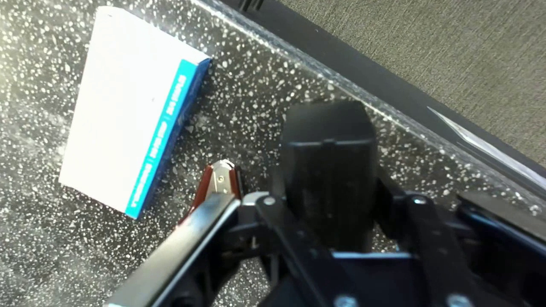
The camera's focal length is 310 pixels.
What's the camera's distance to the flat white box? It may not be in the frame, in which case answer "None". 6.8 inches
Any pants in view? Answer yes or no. no
Depth reading at the surface at (192, 217)? 4.3 inches
